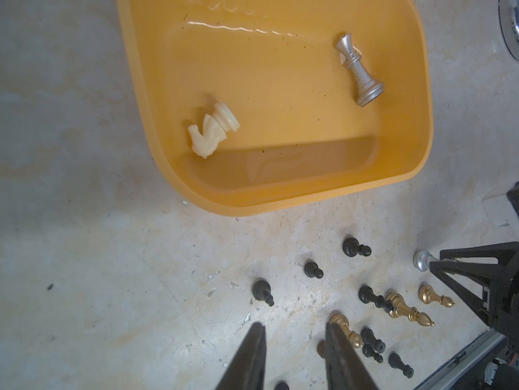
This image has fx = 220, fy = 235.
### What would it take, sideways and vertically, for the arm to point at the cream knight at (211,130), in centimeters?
Slide 6.0 cm to the left and 5.8 cm up.

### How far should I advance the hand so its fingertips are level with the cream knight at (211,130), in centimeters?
Approx. 11.7 cm.

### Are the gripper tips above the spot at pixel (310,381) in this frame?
Yes.

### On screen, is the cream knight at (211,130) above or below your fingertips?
In the photo, the cream knight at (211,130) is above the fingertips.

